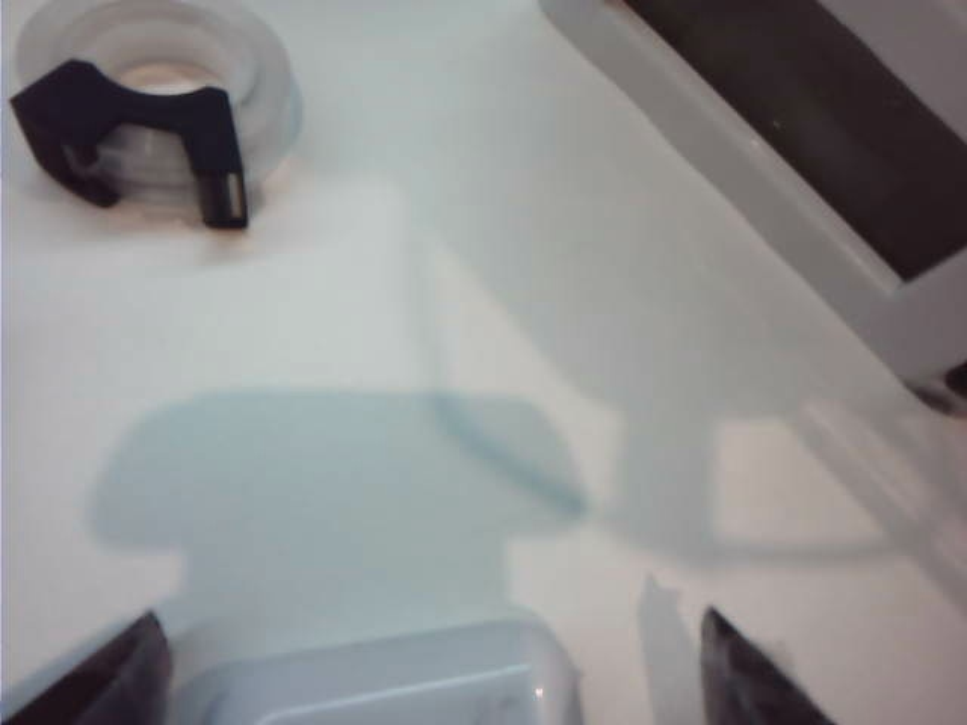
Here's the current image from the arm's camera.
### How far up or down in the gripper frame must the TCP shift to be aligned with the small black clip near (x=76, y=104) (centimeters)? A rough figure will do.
up by 6 cm

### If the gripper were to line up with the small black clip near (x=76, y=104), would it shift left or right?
left

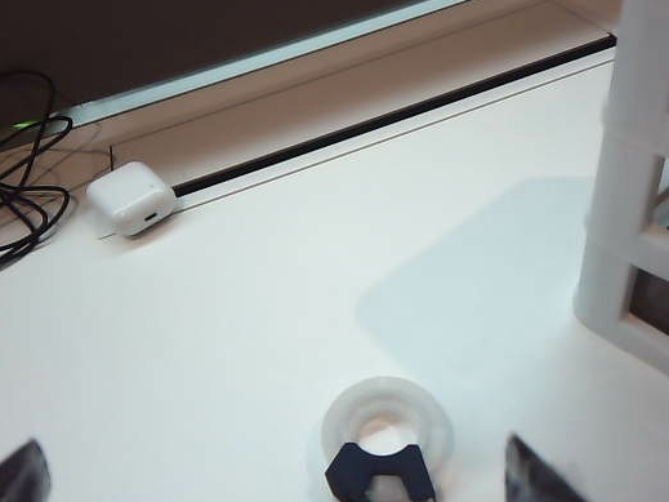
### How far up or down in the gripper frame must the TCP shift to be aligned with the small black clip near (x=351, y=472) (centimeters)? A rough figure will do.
down by 10 cm

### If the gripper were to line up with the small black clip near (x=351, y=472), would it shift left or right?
right

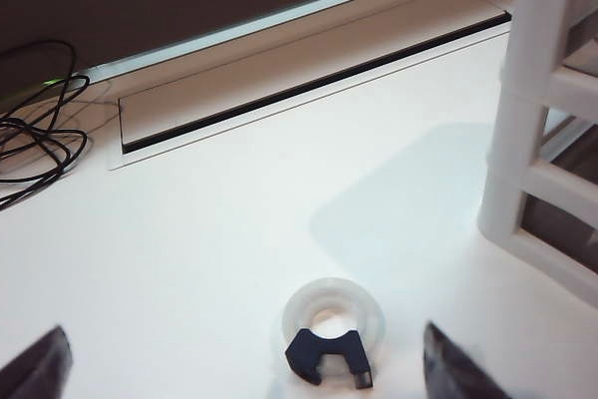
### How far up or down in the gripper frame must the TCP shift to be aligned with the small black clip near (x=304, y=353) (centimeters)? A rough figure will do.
down by 10 cm

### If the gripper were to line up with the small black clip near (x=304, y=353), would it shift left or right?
right

